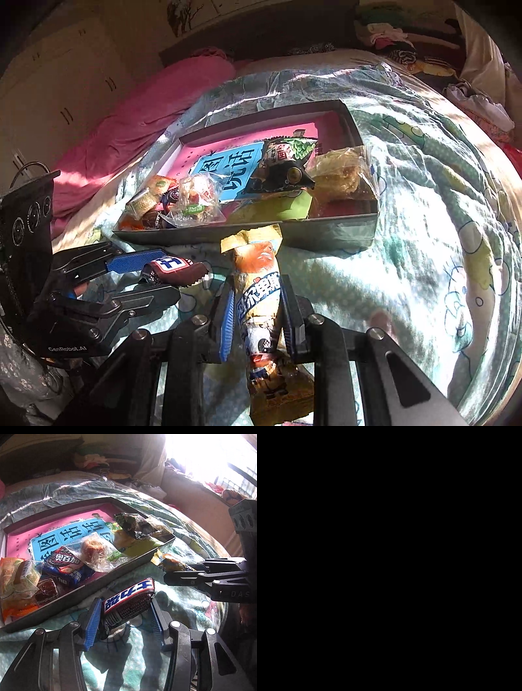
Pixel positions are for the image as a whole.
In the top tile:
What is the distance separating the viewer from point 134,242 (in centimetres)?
21.9

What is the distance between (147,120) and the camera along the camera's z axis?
56.5cm

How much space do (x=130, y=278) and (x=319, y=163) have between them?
230 millimetres

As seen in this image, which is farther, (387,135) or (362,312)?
(387,135)

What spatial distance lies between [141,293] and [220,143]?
27.9 centimetres

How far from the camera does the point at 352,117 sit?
190 millimetres

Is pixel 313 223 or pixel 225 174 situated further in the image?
pixel 225 174

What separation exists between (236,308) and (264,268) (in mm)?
27

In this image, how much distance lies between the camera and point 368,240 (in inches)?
5.20

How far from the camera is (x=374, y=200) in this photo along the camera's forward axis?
0.12 meters

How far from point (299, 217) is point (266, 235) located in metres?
0.03

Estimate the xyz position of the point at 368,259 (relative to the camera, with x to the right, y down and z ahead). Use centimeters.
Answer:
(8.2, 2.3, 13.4)

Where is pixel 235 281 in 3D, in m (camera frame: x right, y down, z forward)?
(-0.013, 0.029, 0.109)

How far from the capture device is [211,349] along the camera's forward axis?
0.07 meters

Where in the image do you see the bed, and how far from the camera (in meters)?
(408, 183), 0.153 meters

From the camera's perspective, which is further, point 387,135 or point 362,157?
point 387,135

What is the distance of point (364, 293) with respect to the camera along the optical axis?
110mm

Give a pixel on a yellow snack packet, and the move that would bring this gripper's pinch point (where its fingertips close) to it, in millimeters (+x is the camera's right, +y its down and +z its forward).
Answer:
[261,295], offset (0, -4, -33)

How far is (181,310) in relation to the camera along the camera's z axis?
0.516 feet
